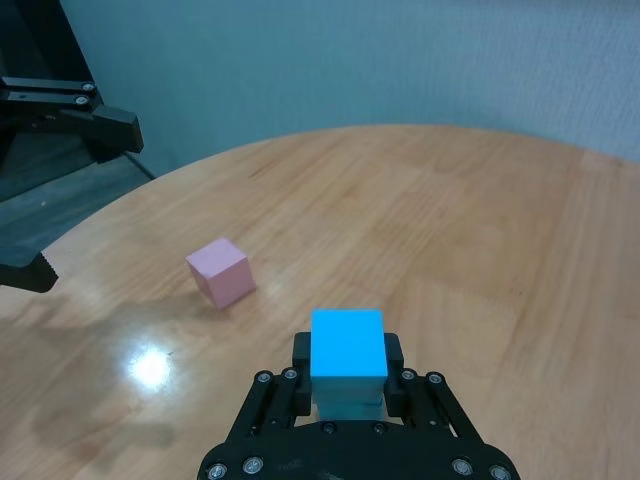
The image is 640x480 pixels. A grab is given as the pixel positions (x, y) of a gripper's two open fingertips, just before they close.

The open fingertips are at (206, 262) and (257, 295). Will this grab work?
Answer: Yes

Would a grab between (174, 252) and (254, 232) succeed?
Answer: No

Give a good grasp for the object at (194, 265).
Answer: [[190, 303], [255, 262]]

